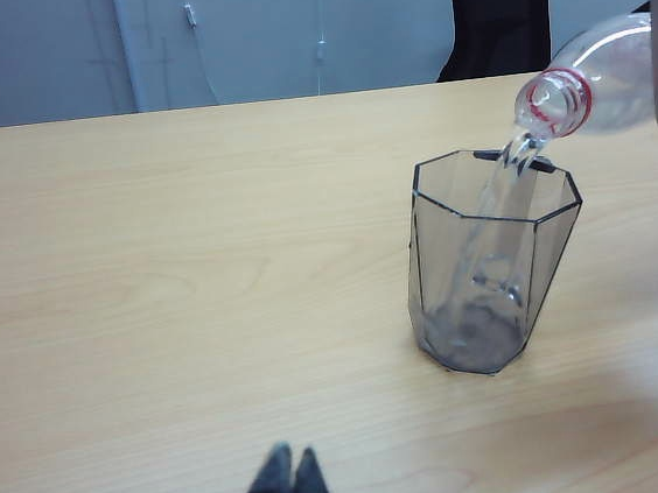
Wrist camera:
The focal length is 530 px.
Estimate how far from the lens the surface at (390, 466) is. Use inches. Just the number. 9.5
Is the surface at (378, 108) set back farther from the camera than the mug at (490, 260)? yes
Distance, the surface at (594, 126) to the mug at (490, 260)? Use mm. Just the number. 91
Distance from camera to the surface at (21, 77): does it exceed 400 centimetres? no
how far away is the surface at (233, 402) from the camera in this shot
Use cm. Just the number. 27.6
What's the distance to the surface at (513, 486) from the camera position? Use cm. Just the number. 23.1
